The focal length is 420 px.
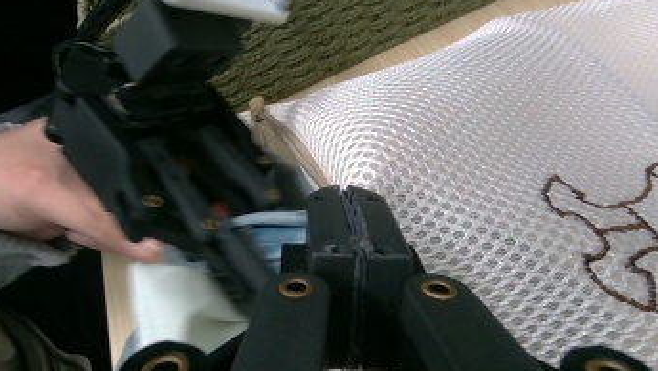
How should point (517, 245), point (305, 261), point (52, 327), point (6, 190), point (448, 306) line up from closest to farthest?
point (448, 306), point (305, 261), point (517, 245), point (6, 190), point (52, 327)

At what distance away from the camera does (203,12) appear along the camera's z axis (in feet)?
0.511

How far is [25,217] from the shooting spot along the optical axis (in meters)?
0.181

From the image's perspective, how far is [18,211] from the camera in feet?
0.583

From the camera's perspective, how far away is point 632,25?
0.276 m

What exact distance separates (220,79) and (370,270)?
0.262 m

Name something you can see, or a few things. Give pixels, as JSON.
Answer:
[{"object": "white mesh bag", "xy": [509, 152]}]

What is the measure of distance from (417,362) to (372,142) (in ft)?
0.344

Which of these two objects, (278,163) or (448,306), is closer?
(448,306)

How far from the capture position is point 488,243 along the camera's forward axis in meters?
0.147

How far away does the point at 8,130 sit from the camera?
187 mm

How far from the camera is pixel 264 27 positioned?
11.26 inches

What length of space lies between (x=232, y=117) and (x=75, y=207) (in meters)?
0.080

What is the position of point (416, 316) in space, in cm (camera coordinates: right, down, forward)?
(1.4, 2.1, 6.6)

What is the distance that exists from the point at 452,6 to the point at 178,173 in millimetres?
264

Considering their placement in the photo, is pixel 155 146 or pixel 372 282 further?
pixel 155 146

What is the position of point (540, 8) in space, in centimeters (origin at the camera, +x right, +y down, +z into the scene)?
(16.0, -13.4, 32.6)

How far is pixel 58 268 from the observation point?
418 mm
